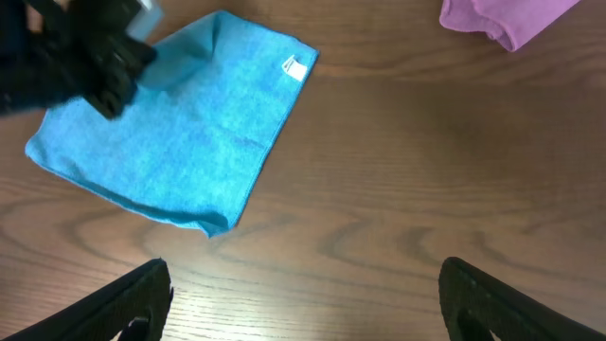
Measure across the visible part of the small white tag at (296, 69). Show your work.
True size ≈ 3.2 cm
Edges: (286, 60), (304, 76)
Size in pixels = sqrt((304 - 286)^2 + (76 - 60)^2) = 24 px
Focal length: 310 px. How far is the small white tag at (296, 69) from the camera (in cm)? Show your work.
Distance = focal length * true size / size in pixels = 310 * 3.2 / 24 = 41.3 cm
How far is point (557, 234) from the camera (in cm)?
33.9
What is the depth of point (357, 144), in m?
0.377
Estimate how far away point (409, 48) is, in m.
0.392
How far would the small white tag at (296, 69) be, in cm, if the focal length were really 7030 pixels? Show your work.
Distance = focal length * true size / size in pixels = 7030 * 3.2 / 24 = 937.3 cm
